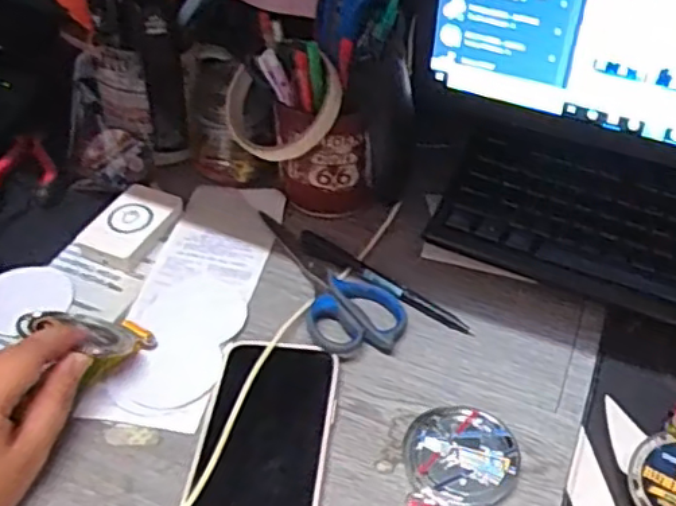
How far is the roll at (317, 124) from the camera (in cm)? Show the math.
Edges: (223, 107), (341, 107)
Physical size ≈ 8.5 cm
Size in pixels = 341 - 223 = 118 px
Focal length ≈ 760 px
Depth = focal length × physical size / size in pixels = 760 × 8.5 / 118 = 54.7 cm
